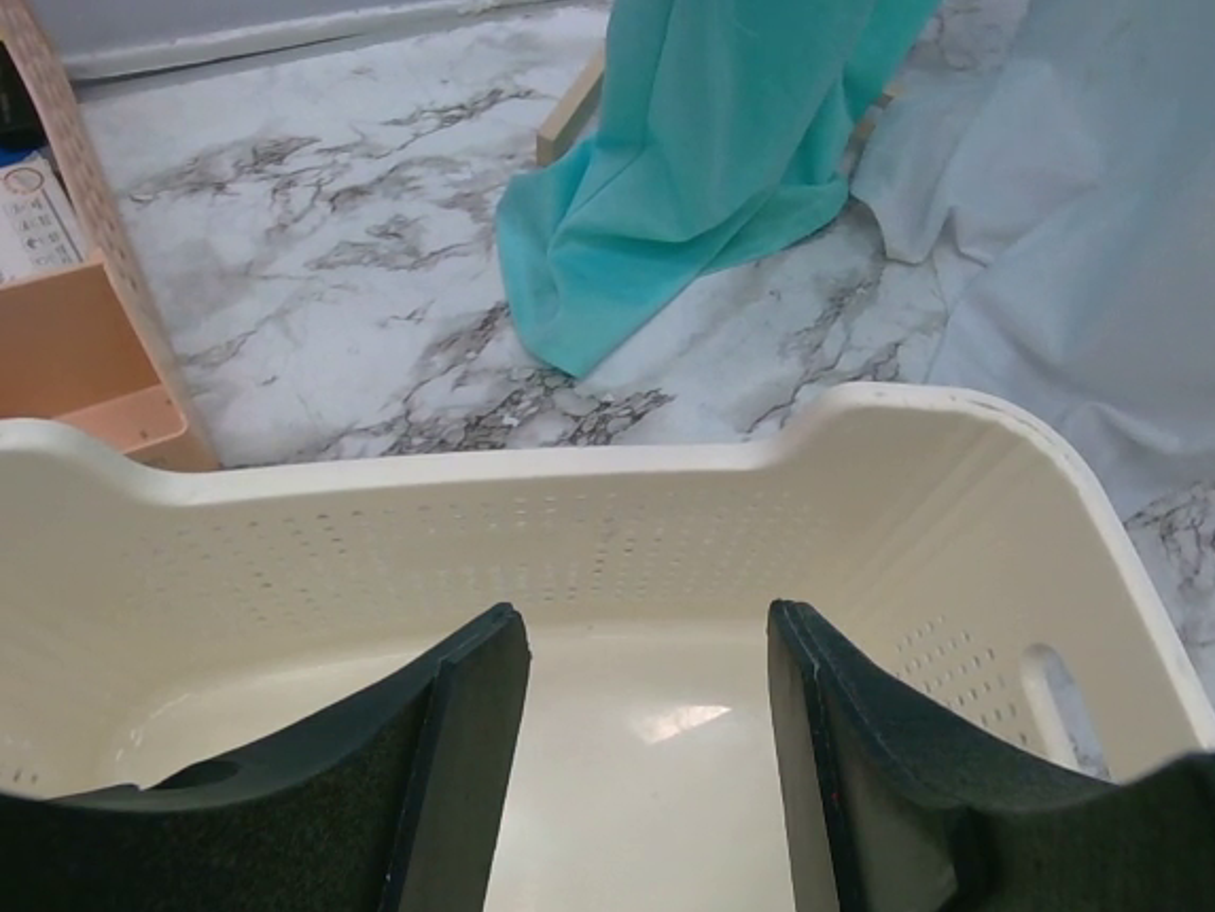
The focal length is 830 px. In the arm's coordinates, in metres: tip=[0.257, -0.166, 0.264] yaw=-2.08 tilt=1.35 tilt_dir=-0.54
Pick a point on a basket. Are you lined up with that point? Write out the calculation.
Basket: at (185, 611)
Where the gripper would land if lowered vertically: (579, 811)
Offset right in the image: about -0.147 m
Offset up in the image: about 0.053 m
Image right, in the arm's axes = (cos(yaw), sin(yaw)) = (cos(-2.08), sin(-2.08)) = (-0.487, -0.873)
Image up, in the arm's axes = (-sin(yaw), cos(yaw)) = (0.873, -0.487)
Move = offset right * image right + offset up * image up = -0.147 * (-0.487, -0.873) + 0.053 * (0.873, -0.487) = (0.118, 0.103) m
New position = tip + move = (0.257, -0.166) + (0.118, 0.103) = (0.375, -0.063) m
Length of the move = sqrt(0.118^2 + 0.103^2) = 0.157 m
Lined up (within 0.02 m)? 0.157 >= 0.02, so no
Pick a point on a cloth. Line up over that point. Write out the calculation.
Cloth: at (736, 96)
Where the gripper would land if lowered vertically: (579, 811)
Offset right in the image: about 0.057 m
Offset up in the image: about 0.329 m
Image right, in the arm's axes = (cos(yaw), sin(yaw)) = (cos(-2.08), sin(-2.08)) = (-0.487, -0.873)
Image up, in the arm's axes = (-sin(yaw), cos(yaw)) = (0.873, -0.487)
Move = offset right * image right + offset up * image up = 0.057 * (-0.487, -0.873) + 0.329 * (0.873, -0.487) = (0.259, -0.210) m
New position = tip + move = (0.257, -0.166) + (0.259, -0.210) = (0.516, -0.376) m
Length of the move = sqrt(0.259^2 + (-0.210)^2) = 0.333 m
Lined up before moving (within 0.02 m)? 0.333 >= 0.02, so no
